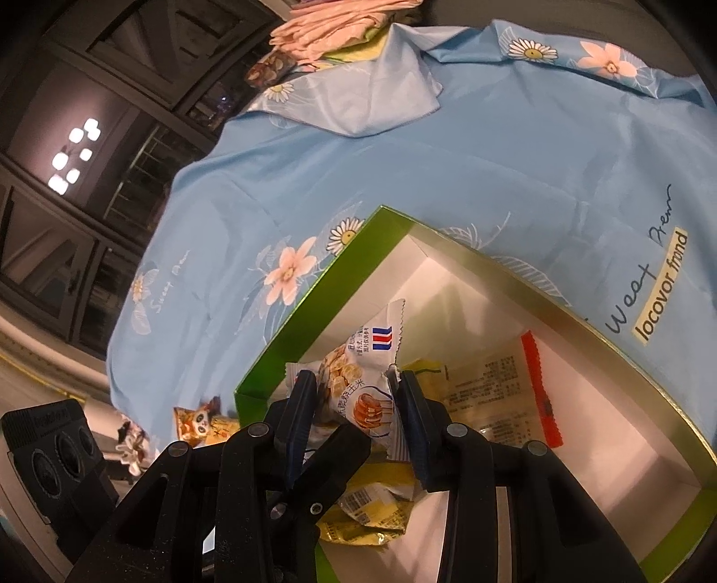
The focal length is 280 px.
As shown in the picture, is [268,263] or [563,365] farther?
[268,263]

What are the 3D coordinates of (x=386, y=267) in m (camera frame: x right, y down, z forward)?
(0.024, -0.032, 0.216)

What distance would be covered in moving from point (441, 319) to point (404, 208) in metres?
0.144

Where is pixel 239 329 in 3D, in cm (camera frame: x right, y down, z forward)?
(-18.4, 3.6, 40.5)

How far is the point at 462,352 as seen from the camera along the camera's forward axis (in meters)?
0.177

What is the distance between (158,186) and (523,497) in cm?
139.7

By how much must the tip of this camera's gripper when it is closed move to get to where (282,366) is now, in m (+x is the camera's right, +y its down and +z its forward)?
(-0.063, 0.013, 0.095)

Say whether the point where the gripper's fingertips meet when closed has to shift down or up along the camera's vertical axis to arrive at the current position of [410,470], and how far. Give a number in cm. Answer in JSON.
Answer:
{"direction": "down", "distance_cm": 6.8}

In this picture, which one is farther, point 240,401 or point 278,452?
point 240,401

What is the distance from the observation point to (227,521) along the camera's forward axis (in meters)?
0.042

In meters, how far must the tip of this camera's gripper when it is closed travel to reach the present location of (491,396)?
0.079

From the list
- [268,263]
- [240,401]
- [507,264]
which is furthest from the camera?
[268,263]

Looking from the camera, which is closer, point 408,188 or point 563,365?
point 563,365

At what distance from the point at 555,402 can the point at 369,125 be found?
450 mm

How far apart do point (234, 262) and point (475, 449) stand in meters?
0.532

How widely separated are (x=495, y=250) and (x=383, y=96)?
0.334m

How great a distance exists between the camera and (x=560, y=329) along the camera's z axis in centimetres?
10.1

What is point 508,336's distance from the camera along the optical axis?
15.9 centimetres

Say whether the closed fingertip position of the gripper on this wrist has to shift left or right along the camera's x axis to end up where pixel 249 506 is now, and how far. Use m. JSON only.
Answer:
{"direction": "left", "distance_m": 0.025}

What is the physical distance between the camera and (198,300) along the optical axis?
52.9cm

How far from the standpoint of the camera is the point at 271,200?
49.5 centimetres

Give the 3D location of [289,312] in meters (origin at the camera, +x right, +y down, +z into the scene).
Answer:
(-0.083, 0.007, 0.333)

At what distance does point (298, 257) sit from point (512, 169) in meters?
0.287

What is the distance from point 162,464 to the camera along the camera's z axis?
0.056m

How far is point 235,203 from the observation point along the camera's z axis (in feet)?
1.616

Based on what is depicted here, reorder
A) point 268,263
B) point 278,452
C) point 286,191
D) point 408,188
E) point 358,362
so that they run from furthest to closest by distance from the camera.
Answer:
point 286,191, point 268,263, point 408,188, point 358,362, point 278,452

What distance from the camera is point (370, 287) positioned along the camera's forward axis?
22.1cm
